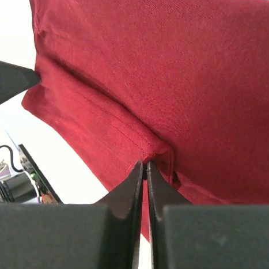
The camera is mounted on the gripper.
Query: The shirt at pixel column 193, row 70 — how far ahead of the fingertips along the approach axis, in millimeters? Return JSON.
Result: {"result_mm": 31}
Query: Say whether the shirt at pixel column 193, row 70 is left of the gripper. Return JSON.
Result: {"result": false}
